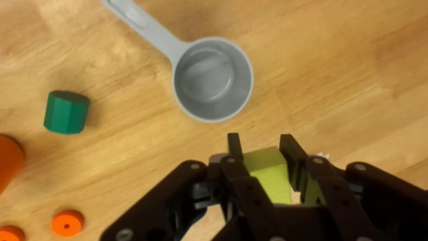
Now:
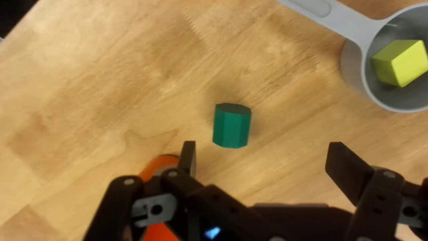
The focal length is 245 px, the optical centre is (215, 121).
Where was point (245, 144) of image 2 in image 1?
[78, 132]
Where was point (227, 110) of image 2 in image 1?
[60, 96]
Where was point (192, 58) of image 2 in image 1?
[36, 41]
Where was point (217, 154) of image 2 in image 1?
[56, 141]
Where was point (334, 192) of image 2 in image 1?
hidden
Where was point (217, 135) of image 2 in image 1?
[47, 119]
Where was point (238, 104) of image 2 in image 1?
[80, 95]
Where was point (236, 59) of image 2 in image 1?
[83, 52]
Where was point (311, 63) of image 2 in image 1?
[153, 70]
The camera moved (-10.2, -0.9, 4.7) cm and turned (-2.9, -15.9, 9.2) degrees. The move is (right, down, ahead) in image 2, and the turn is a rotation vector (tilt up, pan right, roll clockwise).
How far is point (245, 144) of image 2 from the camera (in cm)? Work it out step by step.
Same point in image 1: (78, 132)
Lens distortion: small
Without the rotation = (78, 132) rotated by (2.9, 15.9, -9.2) degrees = (159, 133)
Disparity in x = 159 - 245 = -86 px
Pixels from centre = 159 - 215 = -56 px
Depth = (focal length × move right - pixels from centre × move ahead) / disparity = (245 × (-10.2) - (-56) × 4.7) / (-86) = (-2499 - (-263.2)) / (-86) = -2235.8 / (-86) = 26.0 cm
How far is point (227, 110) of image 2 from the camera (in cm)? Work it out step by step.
Same point in image 1: (60, 96)
Lens distortion: small
Without the rotation = (60, 96) rotated by (2.9, 15.9, -9.2) degrees = (140, 104)
Disparity in x = 140 - 227 = -87 px
Pixels from centre = 140 - 215 = -75 px
Depth = (focal length × move right - pixels from centre × move ahead) / disparity = (245 × (-10.2) - (-75) × 4.7) / (-87) = (-2499 - (-352.5)) / (-87) = -2146.5 / (-87) = 24.7 cm
